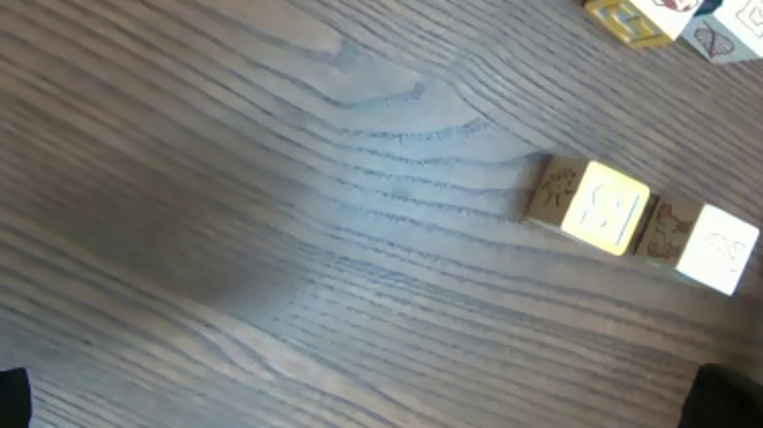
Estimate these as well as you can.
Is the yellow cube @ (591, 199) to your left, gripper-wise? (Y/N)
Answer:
N.
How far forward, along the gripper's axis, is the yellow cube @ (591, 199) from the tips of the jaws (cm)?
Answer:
15.8 cm.
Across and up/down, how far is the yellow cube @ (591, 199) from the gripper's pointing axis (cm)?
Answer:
10.4 cm to the right; 5.3 cm down.
